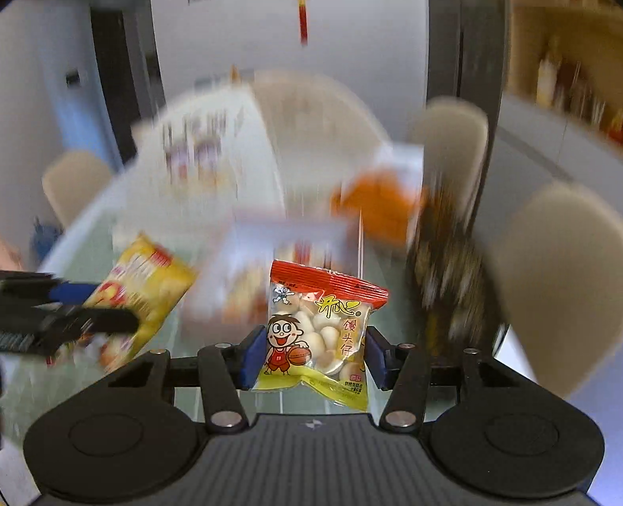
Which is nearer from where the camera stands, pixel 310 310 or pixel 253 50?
pixel 310 310

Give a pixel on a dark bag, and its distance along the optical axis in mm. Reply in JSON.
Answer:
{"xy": [449, 272], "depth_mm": 267}

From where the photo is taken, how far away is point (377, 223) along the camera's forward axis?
1.459ft

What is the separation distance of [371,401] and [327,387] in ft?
0.635

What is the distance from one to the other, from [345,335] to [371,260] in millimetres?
327

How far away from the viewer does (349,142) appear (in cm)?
67.8

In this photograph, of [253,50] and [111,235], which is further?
[253,50]

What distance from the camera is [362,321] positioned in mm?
131

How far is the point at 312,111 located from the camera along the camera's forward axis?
0.646 metres

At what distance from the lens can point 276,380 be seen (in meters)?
0.119

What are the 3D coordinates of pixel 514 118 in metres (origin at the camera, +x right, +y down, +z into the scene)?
(0.855, -0.579, 0.942)

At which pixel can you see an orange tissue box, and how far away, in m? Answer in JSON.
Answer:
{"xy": [374, 208], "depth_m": 0.440}

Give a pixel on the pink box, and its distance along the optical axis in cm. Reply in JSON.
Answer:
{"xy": [279, 240], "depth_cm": 46.3}

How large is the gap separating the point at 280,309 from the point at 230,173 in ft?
1.322

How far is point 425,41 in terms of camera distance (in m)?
1.482

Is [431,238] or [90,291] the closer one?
[90,291]

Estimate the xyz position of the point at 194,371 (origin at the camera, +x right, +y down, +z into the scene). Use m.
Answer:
(-0.036, 0.036, 0.080)

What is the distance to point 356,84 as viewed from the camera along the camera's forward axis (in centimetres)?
171.3

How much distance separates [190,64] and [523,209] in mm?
1987

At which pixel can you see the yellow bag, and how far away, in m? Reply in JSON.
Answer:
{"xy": [140, 296], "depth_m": 0.165}

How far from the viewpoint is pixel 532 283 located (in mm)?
511
